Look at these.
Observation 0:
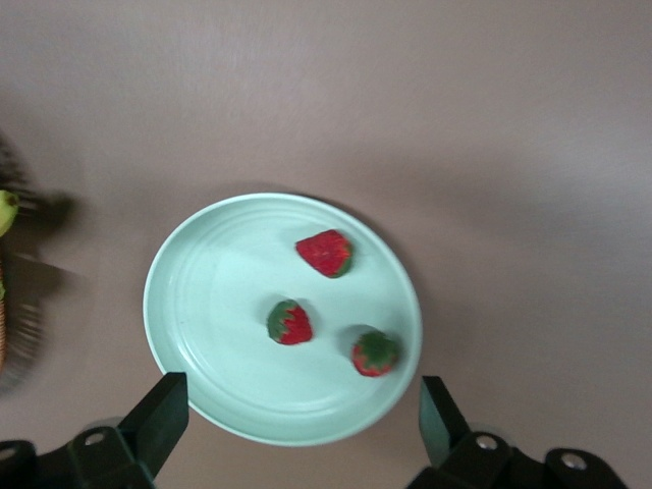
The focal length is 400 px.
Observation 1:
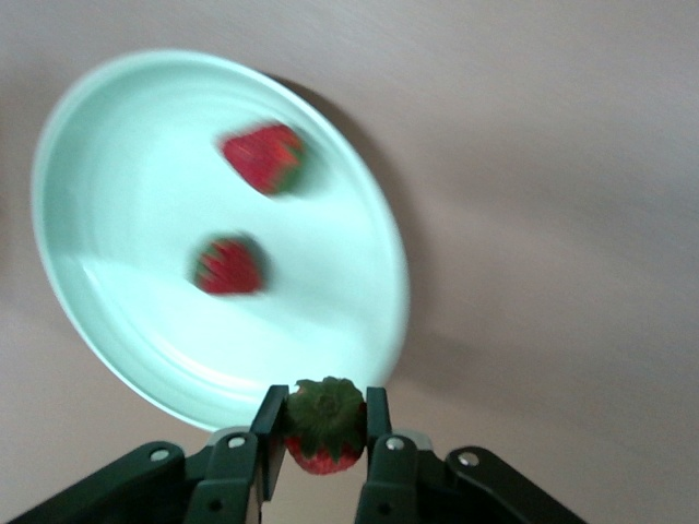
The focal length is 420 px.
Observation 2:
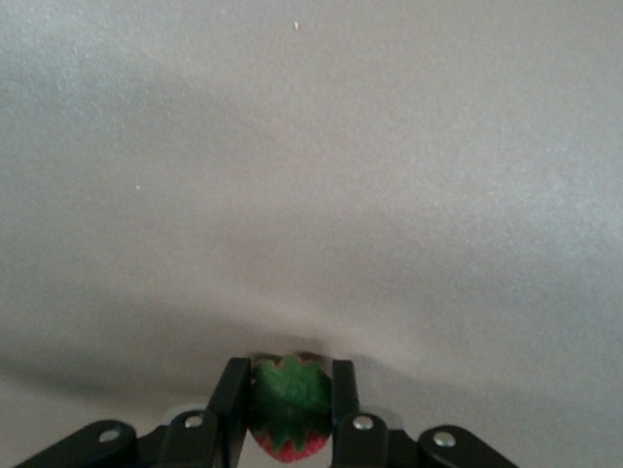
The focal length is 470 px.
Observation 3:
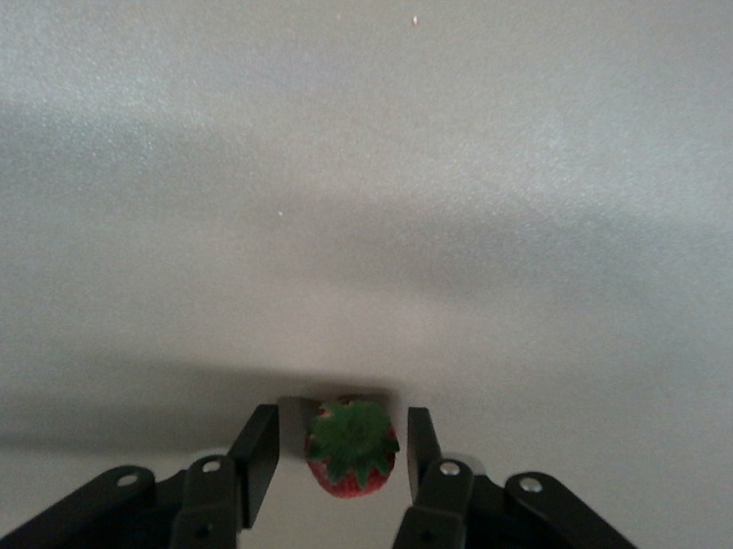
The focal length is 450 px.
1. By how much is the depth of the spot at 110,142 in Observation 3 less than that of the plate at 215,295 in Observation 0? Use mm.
165
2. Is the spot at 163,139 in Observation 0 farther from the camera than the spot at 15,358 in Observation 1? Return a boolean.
false
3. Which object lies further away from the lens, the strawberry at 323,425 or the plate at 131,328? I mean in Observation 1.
plate
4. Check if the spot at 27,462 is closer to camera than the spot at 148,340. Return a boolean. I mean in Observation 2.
true
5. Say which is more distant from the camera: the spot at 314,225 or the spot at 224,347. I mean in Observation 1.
spot at 224,347
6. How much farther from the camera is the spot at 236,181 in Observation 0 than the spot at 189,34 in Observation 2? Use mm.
130
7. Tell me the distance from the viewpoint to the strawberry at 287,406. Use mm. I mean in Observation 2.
144
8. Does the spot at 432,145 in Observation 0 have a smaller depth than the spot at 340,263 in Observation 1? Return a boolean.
false
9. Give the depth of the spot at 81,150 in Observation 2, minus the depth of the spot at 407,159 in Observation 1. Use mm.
-34
